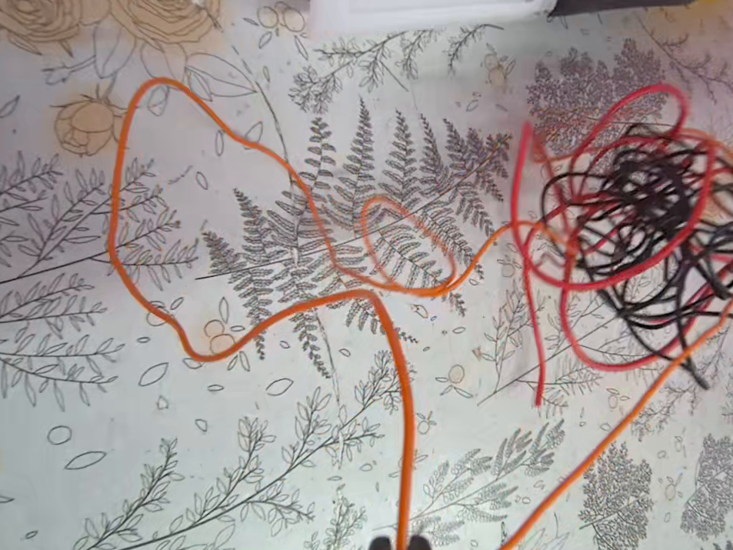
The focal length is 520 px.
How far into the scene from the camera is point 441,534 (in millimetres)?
234

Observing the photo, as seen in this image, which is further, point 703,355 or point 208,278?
point 703,355

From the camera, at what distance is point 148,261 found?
0.618 ft

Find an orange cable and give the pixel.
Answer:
(408, 429)

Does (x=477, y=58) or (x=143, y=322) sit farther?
(x=477, y=58)

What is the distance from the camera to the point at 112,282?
184 mm

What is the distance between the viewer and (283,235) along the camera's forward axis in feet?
0.685

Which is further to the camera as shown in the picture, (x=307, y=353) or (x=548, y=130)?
(x=548, y=130)

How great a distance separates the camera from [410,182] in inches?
9.20

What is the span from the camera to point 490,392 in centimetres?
24.8

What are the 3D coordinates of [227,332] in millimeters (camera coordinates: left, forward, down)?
(52, 199, 20)

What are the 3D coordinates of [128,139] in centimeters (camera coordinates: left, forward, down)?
(8.3, 18.7, -4.5)

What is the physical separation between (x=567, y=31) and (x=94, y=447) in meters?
0.289

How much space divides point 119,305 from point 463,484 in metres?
0.163

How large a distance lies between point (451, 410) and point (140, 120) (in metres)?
0.170

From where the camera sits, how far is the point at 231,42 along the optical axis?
20.3 centimetres

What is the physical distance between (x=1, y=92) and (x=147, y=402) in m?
0.105

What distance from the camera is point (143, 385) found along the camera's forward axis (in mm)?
187
